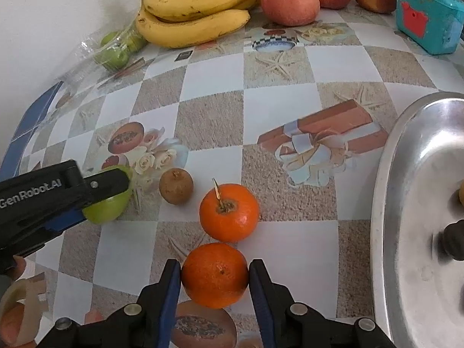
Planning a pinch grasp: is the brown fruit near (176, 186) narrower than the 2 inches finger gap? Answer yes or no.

Yes.

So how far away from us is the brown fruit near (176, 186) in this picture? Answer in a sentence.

The brown fruit near (176, 186) is at a depth of 6.4 inches.

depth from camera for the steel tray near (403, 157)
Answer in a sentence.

Seen from the camera, the steel tray near (403, 157) lies at a depth of 4.2 inches.

